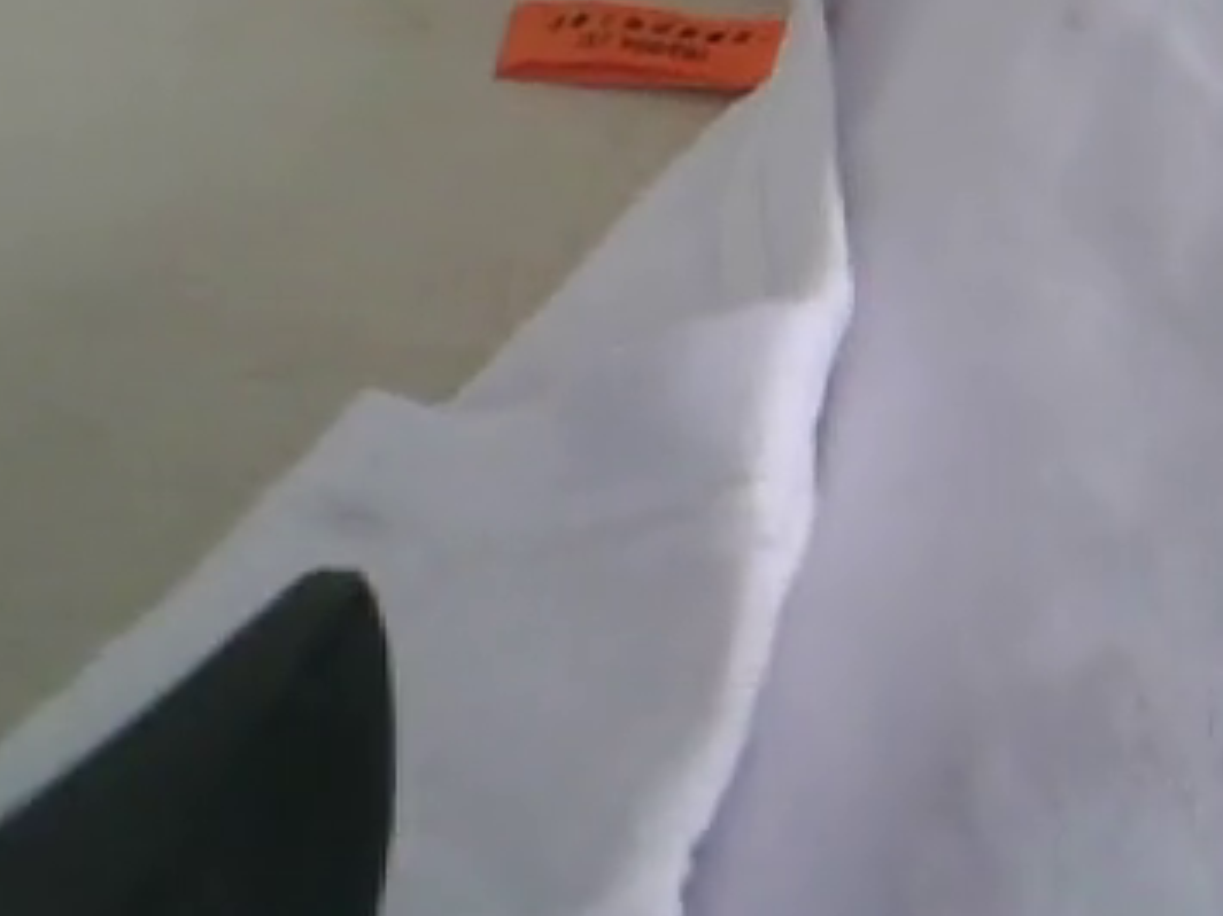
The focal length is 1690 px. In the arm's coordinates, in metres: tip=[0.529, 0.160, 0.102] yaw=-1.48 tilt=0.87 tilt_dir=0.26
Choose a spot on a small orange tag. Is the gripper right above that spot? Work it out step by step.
Small orange tag: pixel (563, 39)
Going straight down, the gripper lands at: (958, 881)
Offset right in the image ≈ -0.061 m
Offset up in the image ≈ 0.132 m
Image right, in the arm's axes = (cos(yaw), sin(yaw)) = (cos(-1.48), sin(-1.48)) = (0.091, -0.996)
Image up, in the arm's axes = (-sin(yaw), cos(yaw)) = (0.996, 0.091)
Move = offset right × image right + offset up × image up = -0.061 × (0.091, -0.996) + 0.132 × (0.996, 0.091) = (0.126, 0.073) m
New position = tip + move = (0.529, 0.160) + (0.126, 0.073) = (0.655, 0.233) m
Distance to move = √(0.126² + 0.073²) = 0.146 m
Lined up (within 0.02 m)? 0.146 ≥ 0.02, so no
